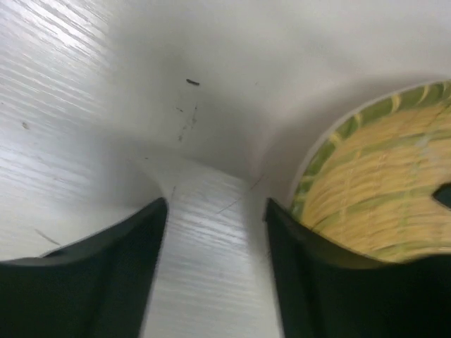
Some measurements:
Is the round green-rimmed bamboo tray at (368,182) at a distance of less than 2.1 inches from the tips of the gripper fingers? No.
